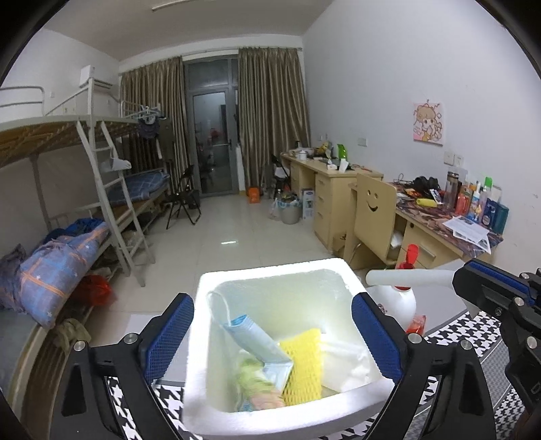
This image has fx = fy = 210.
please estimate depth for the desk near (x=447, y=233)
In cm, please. I'd estimate 62.9 centimeters.
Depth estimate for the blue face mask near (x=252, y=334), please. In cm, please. That's 21.2 centimeters.
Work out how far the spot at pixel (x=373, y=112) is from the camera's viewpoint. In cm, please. The spot at pixel (x=373, y=112) sits about 159.4 centimeters away.
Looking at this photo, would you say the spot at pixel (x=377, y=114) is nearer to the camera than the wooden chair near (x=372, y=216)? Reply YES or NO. NO.
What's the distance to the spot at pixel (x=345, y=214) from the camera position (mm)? 1777 millimeters from the camera.
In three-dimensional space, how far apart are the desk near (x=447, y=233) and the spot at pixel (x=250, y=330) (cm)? Estimated: 85.9 centimeters.
